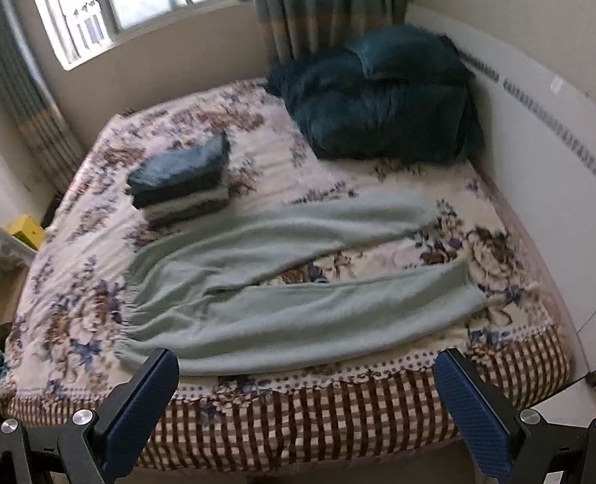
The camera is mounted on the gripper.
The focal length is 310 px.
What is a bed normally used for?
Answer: A bed is normally used for sleeping or resting.
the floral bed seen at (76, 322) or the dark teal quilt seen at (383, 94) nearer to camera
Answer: floral bed
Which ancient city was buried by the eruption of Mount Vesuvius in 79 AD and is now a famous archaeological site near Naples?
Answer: Pompeii
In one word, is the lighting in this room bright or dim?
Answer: Dim
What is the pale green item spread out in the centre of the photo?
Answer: It is a pair of trousers laid flat.
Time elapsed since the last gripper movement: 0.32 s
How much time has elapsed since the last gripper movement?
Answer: 0.32 seconds
